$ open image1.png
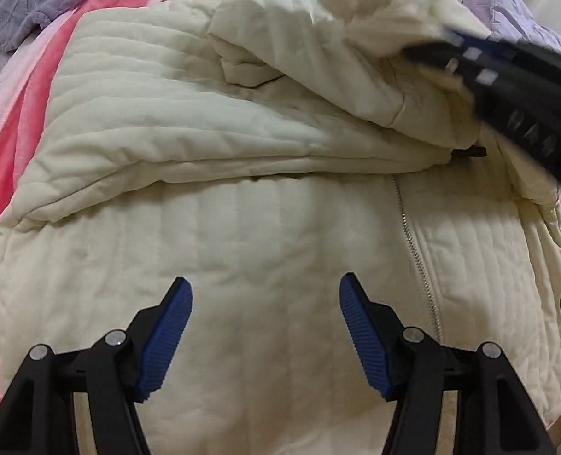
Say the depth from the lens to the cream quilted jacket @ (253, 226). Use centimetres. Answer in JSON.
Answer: {"answer_cm": 15.0}
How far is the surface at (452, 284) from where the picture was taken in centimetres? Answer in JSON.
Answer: {"answer_cm": 16.2}
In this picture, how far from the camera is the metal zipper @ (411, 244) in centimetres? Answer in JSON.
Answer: {"answer_cm": 16.3}
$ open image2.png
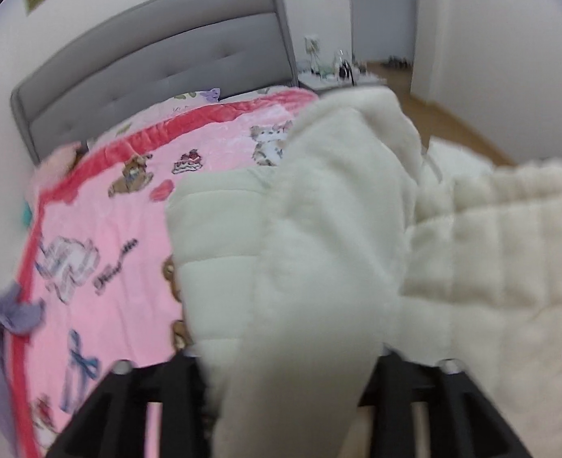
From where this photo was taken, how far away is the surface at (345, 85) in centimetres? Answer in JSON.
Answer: {"answer_cm": 111.0}
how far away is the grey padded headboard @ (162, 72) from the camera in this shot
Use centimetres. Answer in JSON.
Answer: {"answer_cm": 91.4}
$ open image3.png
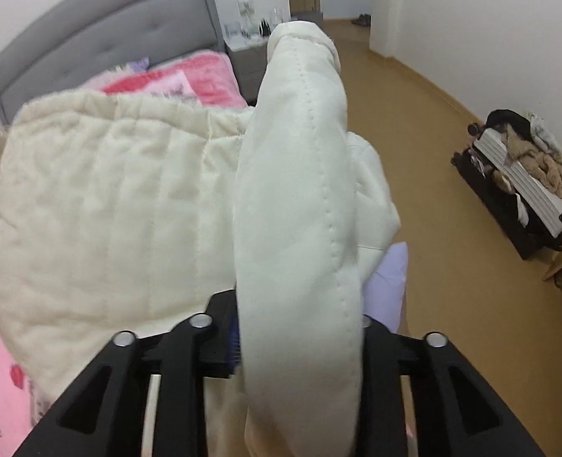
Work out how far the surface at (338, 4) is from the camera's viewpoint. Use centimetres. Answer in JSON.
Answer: {"answer_cm": 201.7}
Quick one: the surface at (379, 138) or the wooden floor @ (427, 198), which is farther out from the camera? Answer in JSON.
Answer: {"answer": "surface at (379, 138)"}
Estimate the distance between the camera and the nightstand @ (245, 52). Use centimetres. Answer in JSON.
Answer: {"answer_cm": 104.7}
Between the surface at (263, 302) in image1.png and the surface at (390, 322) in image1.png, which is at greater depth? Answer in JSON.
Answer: {"answer": "surface at (263, 302) in image1.png"}
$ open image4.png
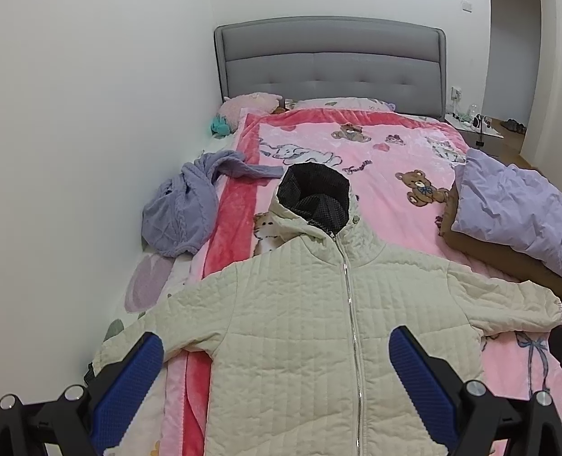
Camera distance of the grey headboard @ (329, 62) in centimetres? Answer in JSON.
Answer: {"answer_cm": 156.8}
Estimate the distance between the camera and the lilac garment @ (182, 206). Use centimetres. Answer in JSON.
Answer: {"answer_cm": 80.7}
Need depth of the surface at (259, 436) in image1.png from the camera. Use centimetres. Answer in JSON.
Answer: {"answer_cm": 10.9}
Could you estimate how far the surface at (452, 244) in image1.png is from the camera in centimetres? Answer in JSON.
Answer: {"answer_cm": 17.3}
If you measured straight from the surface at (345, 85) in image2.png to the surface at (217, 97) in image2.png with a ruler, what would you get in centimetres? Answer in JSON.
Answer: {"answer_cm": 64.3}
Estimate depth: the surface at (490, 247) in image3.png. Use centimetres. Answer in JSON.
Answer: {"answer_cm": 84.0}
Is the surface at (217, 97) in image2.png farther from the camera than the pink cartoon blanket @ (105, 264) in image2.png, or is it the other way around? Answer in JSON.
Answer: {"answer": "surface at (217, 97) in image2.png"}
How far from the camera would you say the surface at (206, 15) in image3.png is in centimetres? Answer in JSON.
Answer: {"answer_cm": 94.1}
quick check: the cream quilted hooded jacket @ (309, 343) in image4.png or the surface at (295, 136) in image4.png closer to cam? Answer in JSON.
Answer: {"answer": "cream quilted hooded jacket @ (309, 343) in image4.png"}
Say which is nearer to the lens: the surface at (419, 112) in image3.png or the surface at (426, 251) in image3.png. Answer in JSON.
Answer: {"answer": "surface at (426, 251) in image3.png"}
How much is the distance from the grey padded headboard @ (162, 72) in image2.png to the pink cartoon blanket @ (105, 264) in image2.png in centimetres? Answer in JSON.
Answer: {"answer_cm": 94.3}
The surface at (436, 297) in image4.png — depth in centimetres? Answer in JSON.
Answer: {"answer_cm": 53.2}
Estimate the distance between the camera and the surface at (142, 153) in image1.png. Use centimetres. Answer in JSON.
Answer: {"answer_cm": 12.6}
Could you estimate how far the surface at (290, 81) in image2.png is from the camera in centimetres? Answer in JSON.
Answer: {"answer_cm": 115.4}
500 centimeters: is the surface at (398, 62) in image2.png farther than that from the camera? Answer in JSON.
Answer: {"answer": false}
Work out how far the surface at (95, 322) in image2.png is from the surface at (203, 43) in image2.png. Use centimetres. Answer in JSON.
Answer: {"answer_cm": 119.2}
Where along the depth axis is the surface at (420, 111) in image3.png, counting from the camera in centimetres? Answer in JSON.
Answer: {"answer_cm": 130.0}
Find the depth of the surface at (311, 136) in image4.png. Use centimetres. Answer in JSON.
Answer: {"answer_cm": 131.0}
